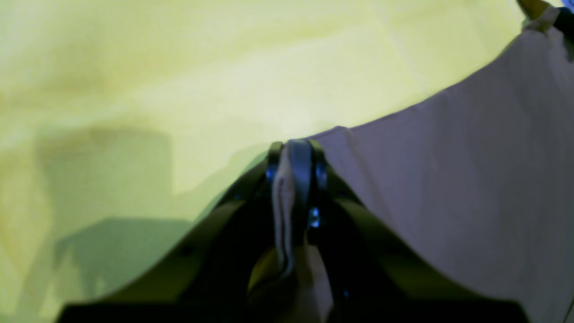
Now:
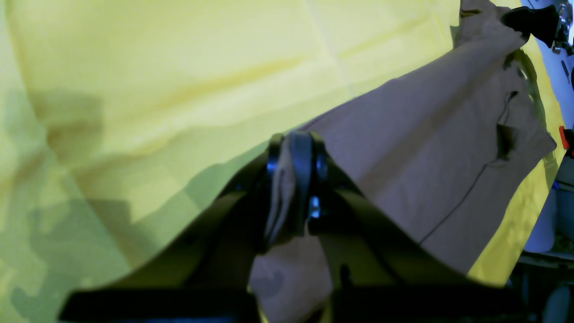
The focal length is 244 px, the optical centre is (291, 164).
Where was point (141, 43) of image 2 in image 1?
out of view
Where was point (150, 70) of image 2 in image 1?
out of view
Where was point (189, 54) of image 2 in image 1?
out of view
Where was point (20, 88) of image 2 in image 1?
out of view
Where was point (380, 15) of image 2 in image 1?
out of view
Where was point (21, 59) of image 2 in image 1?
out of view
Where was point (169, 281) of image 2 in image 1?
on the gripper
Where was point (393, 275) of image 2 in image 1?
on the gripper
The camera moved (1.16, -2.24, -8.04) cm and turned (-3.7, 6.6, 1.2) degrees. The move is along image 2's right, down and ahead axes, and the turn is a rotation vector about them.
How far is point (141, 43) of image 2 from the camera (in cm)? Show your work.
In image 1: out of view, so can't triangulate
Depth: about 15.2 cm
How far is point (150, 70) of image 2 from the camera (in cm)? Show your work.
In image 1: out of view, so can't triangulate
Depth: about 15.3 cm
